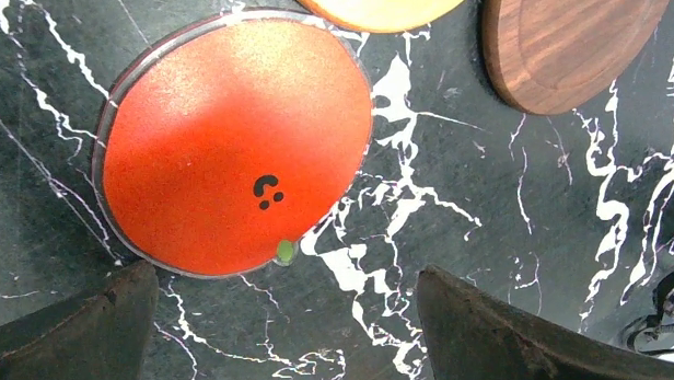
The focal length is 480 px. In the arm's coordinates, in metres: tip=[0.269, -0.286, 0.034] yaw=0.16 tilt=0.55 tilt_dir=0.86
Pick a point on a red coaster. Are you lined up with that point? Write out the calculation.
Red coaster: pixel (235, 145)
Going straight down, the gripper lands at: (269, 245)
Gap right in the picture ≈ -0.010 m
Gap up in the picture ≈ 0.039 m
Picture right, in the arm's axes = (cos(yaw), sin(yaw)) = (cos(0.16), sin(0.16)) = (0.987, 0.159)
Picture up, in the arm's axes = (-sin(yaw), cos(yaw)) = (-0.159, 0.987)
Move = gap right × picture right + gap up × picture up = -0.010 × (0.987, 0.159) + 0.039 × (-0.159, 0.987) = (-0.016, 0.037) m
New position = tip + move = (0.269, -0.286) + (-0.016, 0.037) = (0.253, -0.249) m
Length of the move = √((-0.016)² + 0.037²) = 0.040 m
Lined up (within 0.02 m)? 0.040 ≥ 0.02, so no
